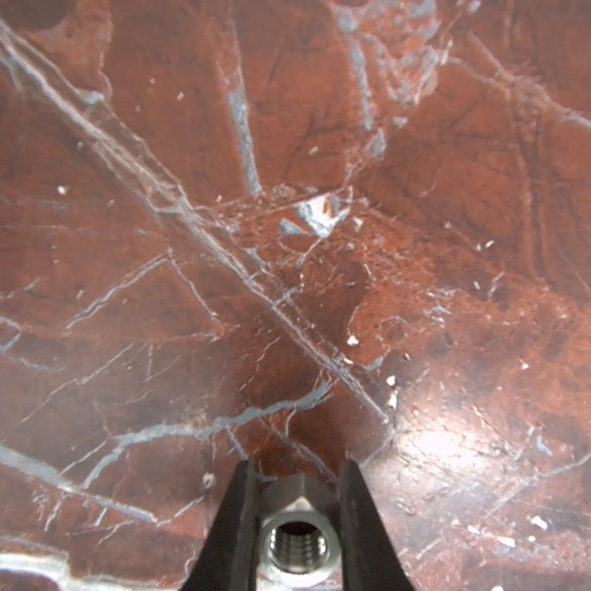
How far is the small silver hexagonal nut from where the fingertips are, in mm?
16
